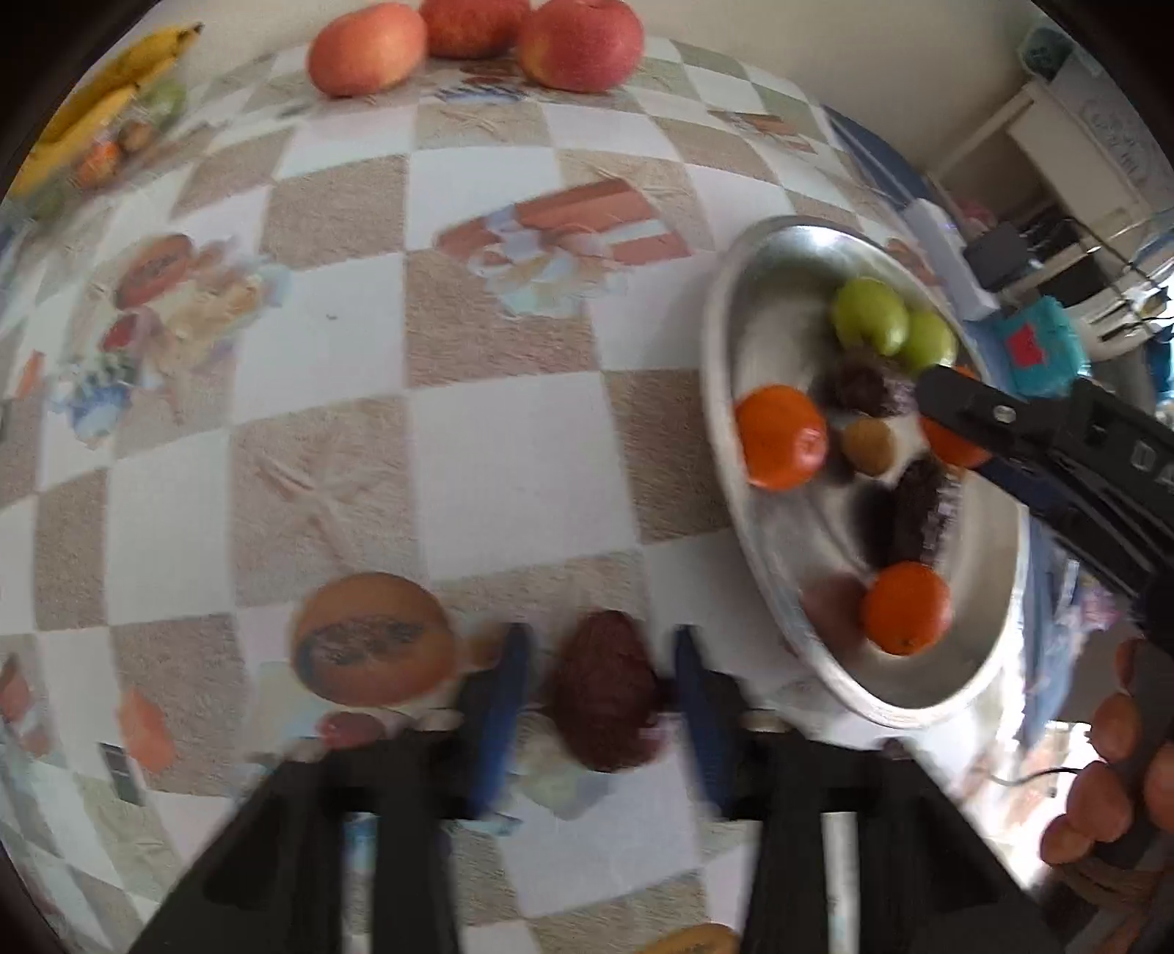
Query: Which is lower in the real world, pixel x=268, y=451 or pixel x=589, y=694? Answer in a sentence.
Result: The one that's lower is pixel x=268, y=451.
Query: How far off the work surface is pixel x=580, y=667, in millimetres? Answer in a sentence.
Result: Relative to the work surface, the height of pixel x=580, y=667 is 16 millimetres.
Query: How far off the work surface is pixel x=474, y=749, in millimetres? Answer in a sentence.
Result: Relative to the work surface, the height of pixel x=474, y=749 is 50 millimetres.
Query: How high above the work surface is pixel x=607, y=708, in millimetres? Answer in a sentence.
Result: Pixel x=607, y=708 is 23 millimetres above the work surface.
